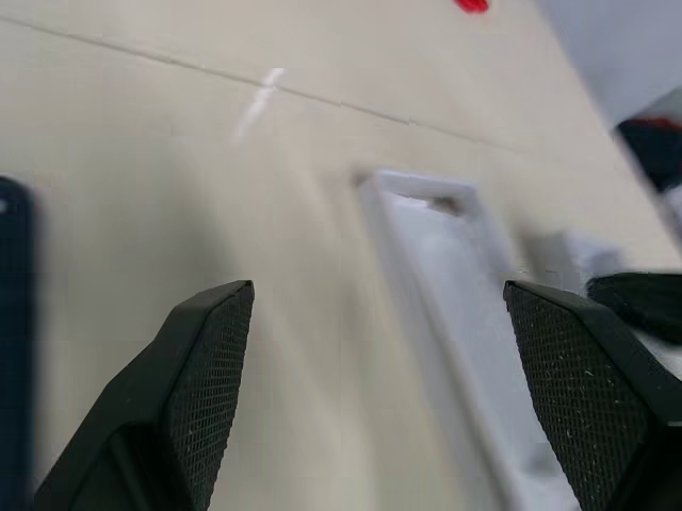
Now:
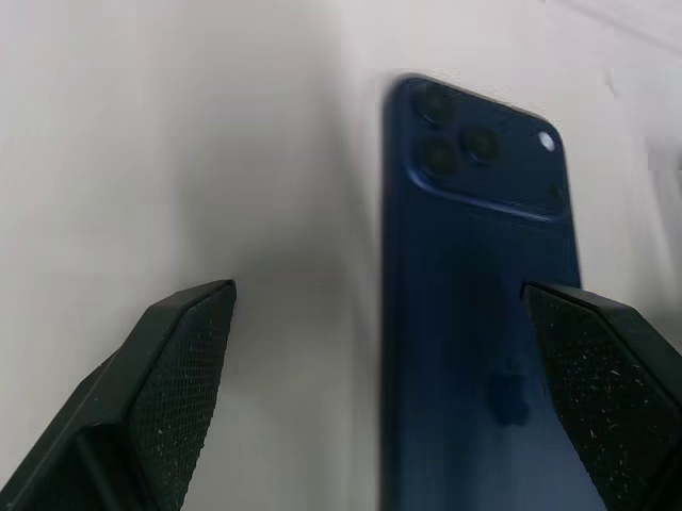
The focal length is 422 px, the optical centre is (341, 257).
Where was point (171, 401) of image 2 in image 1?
on the gripper
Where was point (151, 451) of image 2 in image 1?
on the gripper
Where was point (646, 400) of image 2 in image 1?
on the gripper
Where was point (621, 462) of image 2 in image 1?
on the gripper
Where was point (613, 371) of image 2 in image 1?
on the gripper
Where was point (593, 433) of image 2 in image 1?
on the gripper
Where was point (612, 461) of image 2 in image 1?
on the gripper
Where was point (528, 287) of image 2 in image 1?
on the gripper
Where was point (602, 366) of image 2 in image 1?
on the gripper
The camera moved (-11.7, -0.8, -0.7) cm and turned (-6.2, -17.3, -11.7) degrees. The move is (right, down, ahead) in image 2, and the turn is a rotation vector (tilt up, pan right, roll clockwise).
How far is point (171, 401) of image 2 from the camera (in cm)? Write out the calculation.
In image 1: it moves with the camera, so can't triangulate
Depth by eye ≈ 6.5 cm
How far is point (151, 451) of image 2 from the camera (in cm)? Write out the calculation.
In image 1: it moves with the camera, so can't triangulate
Depth by eye ≈ 6.0 cm
